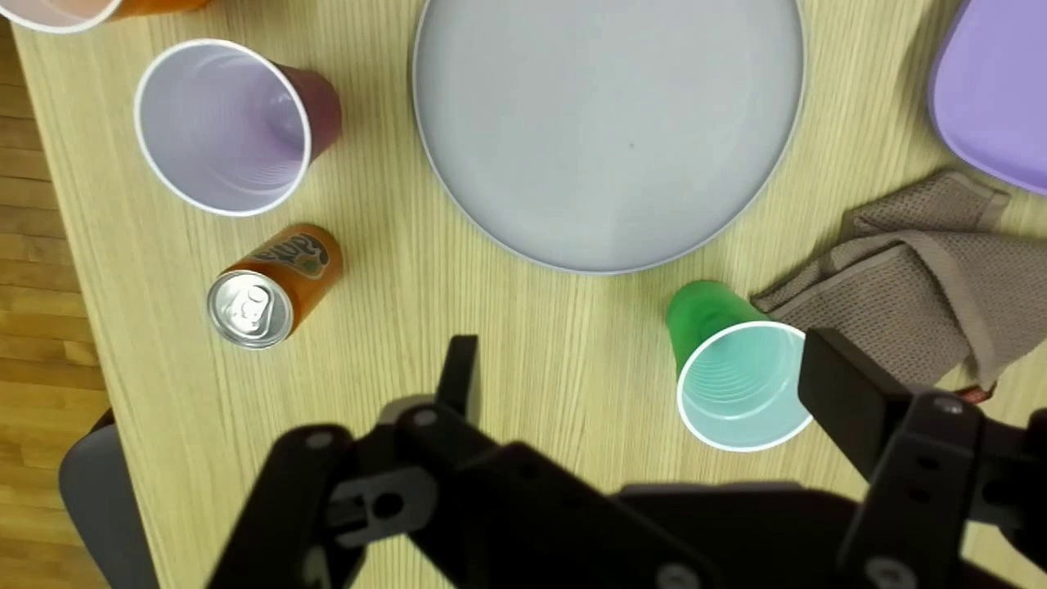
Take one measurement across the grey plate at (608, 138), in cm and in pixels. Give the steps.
Actual size ≈ 26.2 cm
Opposite edges: (420, 137), (791, 137)
Size in pixels = 791 − 420 = 371 px
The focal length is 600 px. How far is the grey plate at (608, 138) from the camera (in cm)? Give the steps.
Distance = focal length × actual size ÷ size in pixels = 600 × 26.2 ÷ 371 = 42.4 cm
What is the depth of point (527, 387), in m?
0.504
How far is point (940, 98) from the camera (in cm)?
40.5
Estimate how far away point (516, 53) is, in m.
0.412
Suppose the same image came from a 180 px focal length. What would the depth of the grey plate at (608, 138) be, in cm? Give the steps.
Distance = focal length × actual size ÷ size in pixels = 180 × 26.2 ÷ 371 = 12.7 cm
